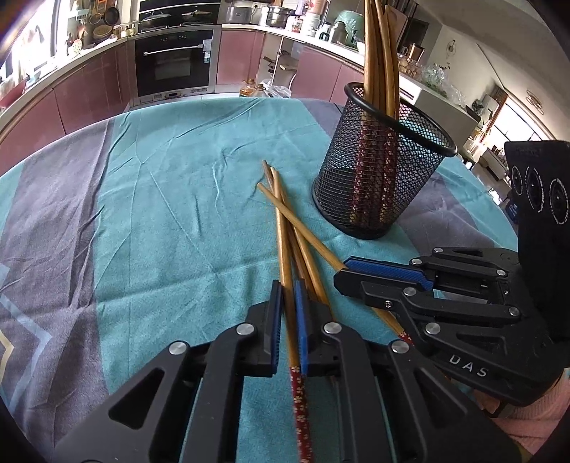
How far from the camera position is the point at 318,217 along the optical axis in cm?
16.7

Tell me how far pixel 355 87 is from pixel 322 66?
1.002 meters

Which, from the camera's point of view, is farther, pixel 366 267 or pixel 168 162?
pixel 168 162

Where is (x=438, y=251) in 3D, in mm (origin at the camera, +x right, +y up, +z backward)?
(103, -14, -123)

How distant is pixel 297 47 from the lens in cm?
103.0

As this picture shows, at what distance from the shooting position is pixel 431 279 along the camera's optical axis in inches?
4.10

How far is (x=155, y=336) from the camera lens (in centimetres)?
9.3

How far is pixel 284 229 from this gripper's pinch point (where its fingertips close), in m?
0.040

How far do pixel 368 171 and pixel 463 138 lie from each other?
1.069 meters

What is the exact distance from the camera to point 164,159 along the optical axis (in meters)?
0.169

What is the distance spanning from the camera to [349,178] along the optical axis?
13.9 centimetres

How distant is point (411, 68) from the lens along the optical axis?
610 millimetres

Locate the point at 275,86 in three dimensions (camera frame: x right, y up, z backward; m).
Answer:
(-0.088, 1.059, -1.359)

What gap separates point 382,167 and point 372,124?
2.8 cm

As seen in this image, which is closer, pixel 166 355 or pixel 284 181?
pixel 166 355

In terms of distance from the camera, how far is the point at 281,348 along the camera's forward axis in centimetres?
10.7

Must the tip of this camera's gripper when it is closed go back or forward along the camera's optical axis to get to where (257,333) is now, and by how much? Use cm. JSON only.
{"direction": "back", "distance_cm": 5.4}

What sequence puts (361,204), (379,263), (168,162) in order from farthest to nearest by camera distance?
(168,162)
(361,204)
(379,263)

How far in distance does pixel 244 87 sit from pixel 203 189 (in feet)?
5.597

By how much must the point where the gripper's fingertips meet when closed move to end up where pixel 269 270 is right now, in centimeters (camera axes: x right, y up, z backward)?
(-1.0, 1.0, -0.3)

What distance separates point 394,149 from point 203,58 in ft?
7.291

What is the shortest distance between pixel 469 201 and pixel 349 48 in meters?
0.975

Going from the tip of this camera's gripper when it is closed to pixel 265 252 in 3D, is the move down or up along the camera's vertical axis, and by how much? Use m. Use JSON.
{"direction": "up", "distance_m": 0.021}

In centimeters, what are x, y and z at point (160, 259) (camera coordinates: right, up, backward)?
(-7.9, -1.8, -11.9)

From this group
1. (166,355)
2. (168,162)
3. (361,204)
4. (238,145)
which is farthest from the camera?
(238,145)

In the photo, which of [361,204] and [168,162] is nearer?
[361,204]

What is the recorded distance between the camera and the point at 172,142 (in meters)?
0.184
